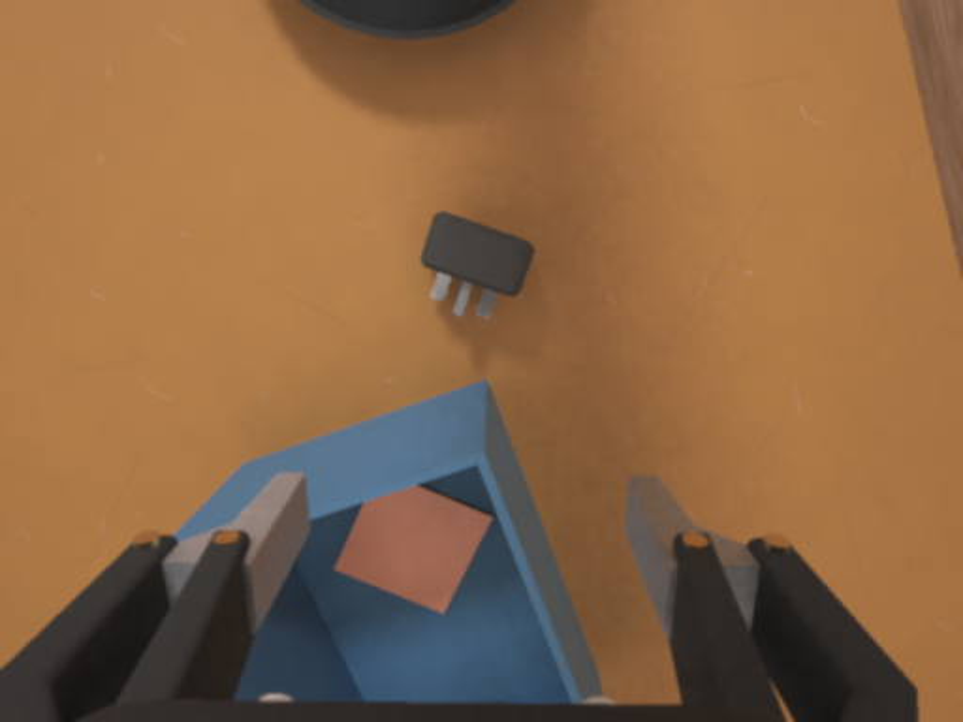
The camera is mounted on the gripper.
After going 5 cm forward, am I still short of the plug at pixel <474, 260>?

Yes

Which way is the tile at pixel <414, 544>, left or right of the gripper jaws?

Left

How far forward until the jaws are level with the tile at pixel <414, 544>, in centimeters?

Around 13.8 cm

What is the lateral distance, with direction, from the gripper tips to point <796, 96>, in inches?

5.4 in right

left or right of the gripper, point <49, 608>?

Left

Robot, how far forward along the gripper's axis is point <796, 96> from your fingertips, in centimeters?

Around 15.2 cm

